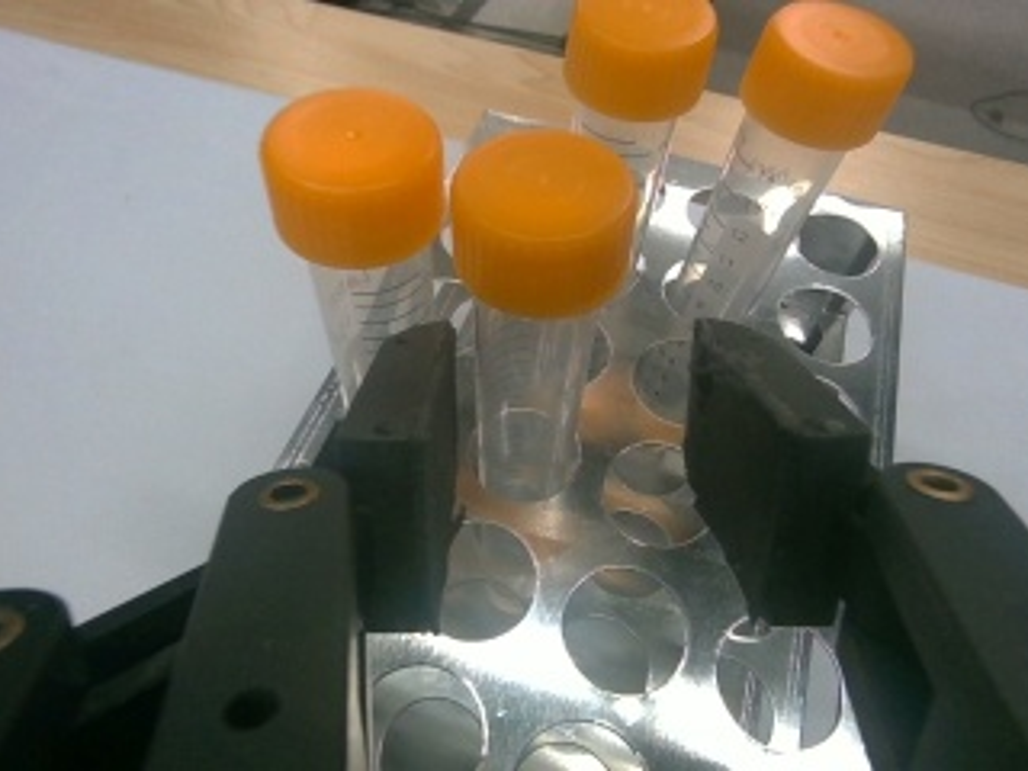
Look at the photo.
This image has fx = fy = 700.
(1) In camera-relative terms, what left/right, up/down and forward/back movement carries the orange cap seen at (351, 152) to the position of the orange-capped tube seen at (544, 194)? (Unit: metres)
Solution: right by 0.021 metres / down by 0.005 metres / back by 0.002 metres
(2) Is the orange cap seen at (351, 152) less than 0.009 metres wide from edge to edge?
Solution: nope
